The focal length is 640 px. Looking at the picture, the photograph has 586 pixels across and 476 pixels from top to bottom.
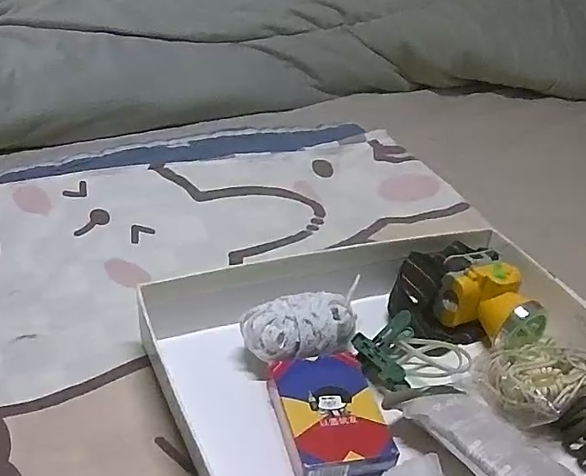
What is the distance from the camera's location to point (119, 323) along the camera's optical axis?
0.463 m

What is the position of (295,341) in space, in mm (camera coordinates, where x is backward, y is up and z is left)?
(-417, -68, -1)

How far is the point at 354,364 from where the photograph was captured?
415 mm

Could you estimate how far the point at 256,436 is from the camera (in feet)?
1.240

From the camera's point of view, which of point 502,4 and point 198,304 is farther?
point 502,4

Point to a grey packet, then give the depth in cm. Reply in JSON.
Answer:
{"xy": [508, 457], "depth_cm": 34.8}

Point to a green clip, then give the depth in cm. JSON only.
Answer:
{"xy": [386, 353], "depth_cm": 42.6}

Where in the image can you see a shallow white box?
(206, 399)

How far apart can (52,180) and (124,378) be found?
25.5 cm

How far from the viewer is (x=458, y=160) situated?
79.9 centimetres

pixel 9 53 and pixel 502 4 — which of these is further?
pixel 502 4

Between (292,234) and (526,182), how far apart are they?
35.1cm

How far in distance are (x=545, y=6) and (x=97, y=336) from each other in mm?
1031

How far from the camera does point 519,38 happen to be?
103.4 cm

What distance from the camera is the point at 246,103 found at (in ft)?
2.755

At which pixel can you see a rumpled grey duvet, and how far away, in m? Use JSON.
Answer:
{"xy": [105, 17], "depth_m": 0.788}

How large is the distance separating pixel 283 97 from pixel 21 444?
0.624 meters

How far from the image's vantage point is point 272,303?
0.434 meters

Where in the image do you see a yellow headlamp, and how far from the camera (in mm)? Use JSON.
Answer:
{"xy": [480, 291], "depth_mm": 470}

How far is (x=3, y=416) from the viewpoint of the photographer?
37.0cm

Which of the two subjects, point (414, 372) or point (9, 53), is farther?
point (9, 53)

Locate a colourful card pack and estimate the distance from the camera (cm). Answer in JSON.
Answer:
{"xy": [332, 421], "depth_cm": 36.9}

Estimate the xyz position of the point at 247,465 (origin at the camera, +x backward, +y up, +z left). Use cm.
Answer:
(-35.9, -13.2, 2.6)
